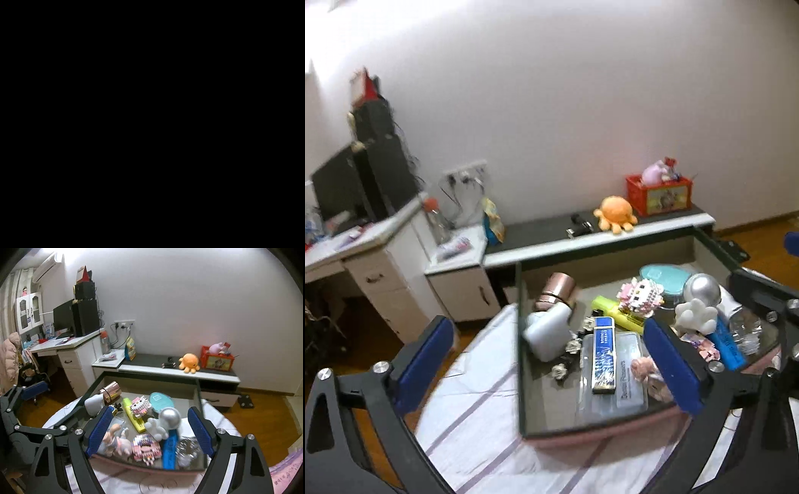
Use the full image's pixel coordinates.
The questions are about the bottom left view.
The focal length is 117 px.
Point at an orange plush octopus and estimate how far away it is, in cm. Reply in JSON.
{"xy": [189, 362], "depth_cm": 95.7}
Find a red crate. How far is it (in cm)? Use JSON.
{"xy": [217, 360], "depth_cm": 96.2}
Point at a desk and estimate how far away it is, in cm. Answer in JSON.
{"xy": [62, 346], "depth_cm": 83.0}
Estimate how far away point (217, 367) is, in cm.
99.8
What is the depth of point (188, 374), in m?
0.947
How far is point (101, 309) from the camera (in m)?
1.101
